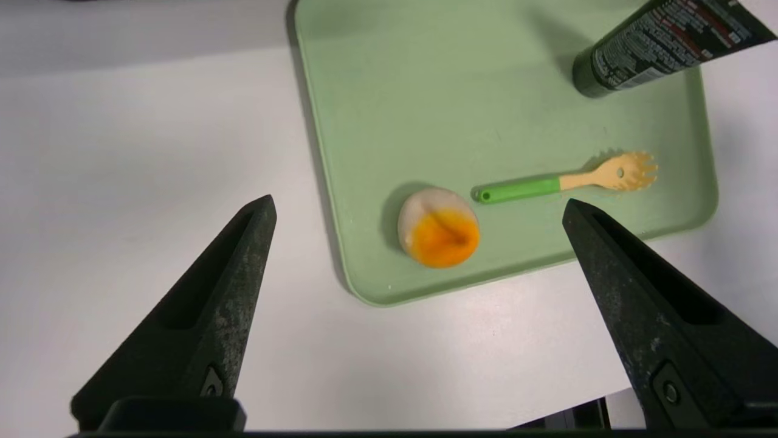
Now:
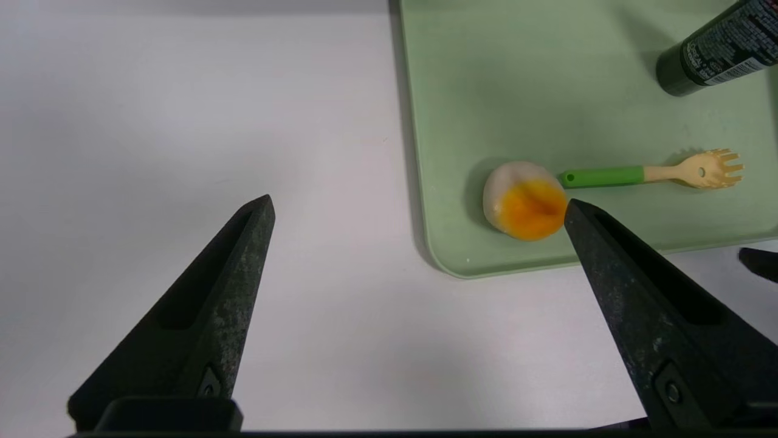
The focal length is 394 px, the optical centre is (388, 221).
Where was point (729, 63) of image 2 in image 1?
[633, 72]
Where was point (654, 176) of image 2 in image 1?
[570, 185]
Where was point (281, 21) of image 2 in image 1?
[174, 63]
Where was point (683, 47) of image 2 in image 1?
[592, 55]
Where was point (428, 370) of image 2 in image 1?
[359, 395]
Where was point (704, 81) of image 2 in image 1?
[614, 87]
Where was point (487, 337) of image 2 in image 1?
[414, 357]
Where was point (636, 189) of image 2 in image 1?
[556, 197]
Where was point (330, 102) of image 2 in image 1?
[236, 144]
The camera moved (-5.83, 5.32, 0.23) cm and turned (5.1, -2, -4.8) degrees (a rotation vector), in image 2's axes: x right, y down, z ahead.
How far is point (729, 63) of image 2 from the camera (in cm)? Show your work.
In image 1: (633, 72)
Lens distortion: small
Without the rotation = (633, 72) rotated by (-5.1, 2, 4.8) degrees = (656, 129)
Disparity in x = 656 − 729 = -73 px
Pixels from centre = 656 − 388 = 268 px
Depth = (focal length × move right − pixels from centre × move ahead) / disparity = (394 × (-5.83) − 268 × 0.23) / (-73) = (-2297.02 − 61.64) / (-73) = -2358.66 / (-73) = 32.3 cm
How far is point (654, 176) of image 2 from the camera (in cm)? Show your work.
In image 1: (570, 185)
Lens distortion: small
Without the rotation = (570, 185) rotated by (-5.1, 2, 4.8) degrees = (587, 236)
Disparity in x = 587 − 654 = -67 px
Pixels from centre = 587 − 388 = 199 px
Depth = (focal length × move right − pixels from centre × move ahead) / disparity = (394 × (-5.83) − 199 × 0.23) / (-67) = (-2297.02 − 45.77) / (-67) = -2342.79 / (-67) = 35.0 cm
